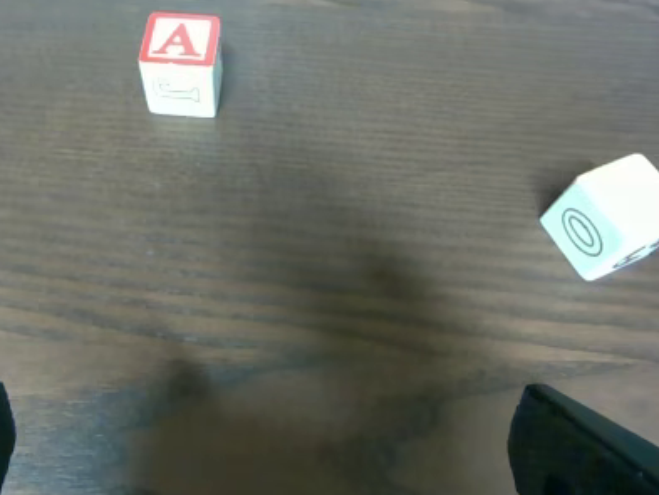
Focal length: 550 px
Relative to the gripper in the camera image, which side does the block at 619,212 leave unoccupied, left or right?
left
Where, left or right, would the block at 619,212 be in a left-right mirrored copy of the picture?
left
